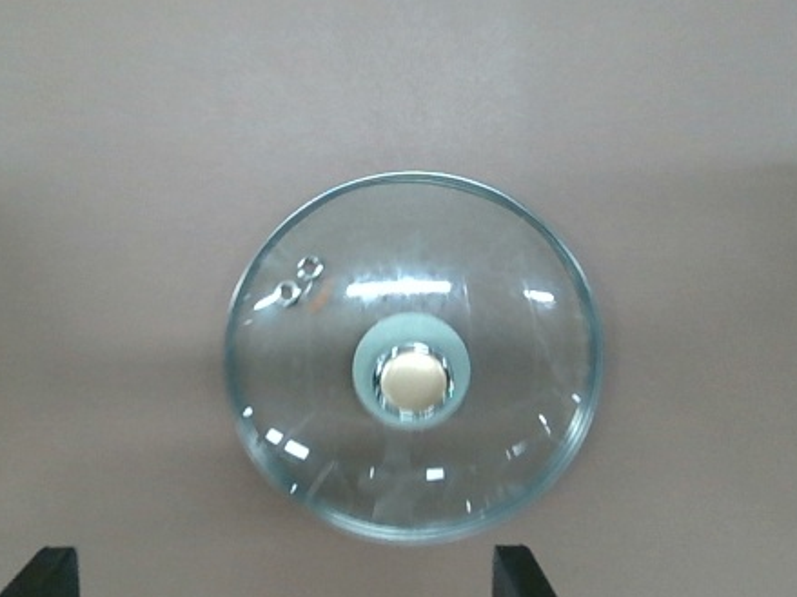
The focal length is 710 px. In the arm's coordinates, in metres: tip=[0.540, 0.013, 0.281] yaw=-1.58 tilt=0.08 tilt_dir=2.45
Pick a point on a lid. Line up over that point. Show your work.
Lid: at (411, 378)
Going straight down, the gripper lands at: (340, 324)
Gap right in the picture ~ 0.043 m
Gap up in the picture ~ -0.023 m
Picture right, in the arm's axes = (cos(yaw), sin(yaw)) = (cos(-1.58), sin(-1.58)) = (-0.009, -1.000)
Picture up, in the arm's axes = (-sin(yaw), cos(yaw)) = (1.000, -0.009)
Move = gap right * picture right + gap up * picture up = 0.043 * (-0.009, -1.000) + (-0.023) * (1.000, -0.009) = (-0.023, -0.043) m
Goal = tip + move = (0.540, 0.013) + (-0.023, -0.043) = (0.517, -0.030) m
Distance to move = sqrt((-0.023)**2 + (-0.043)**2) = 0.049 m
Lined up before the move (within 0.02 m)? 0.049 >= 0.02, so no
